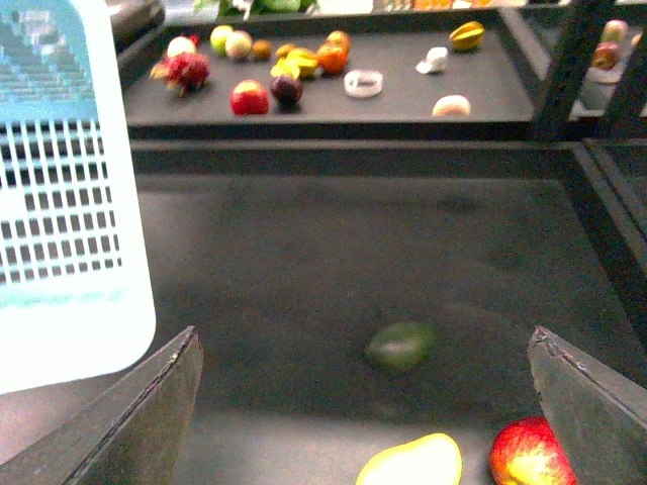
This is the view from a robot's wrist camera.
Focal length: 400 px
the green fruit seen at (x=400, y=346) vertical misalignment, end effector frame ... Down by 27.4 cm
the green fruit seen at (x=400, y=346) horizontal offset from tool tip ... Right by 8.3 cm
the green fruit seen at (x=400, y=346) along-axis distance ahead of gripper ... 28.3 cm
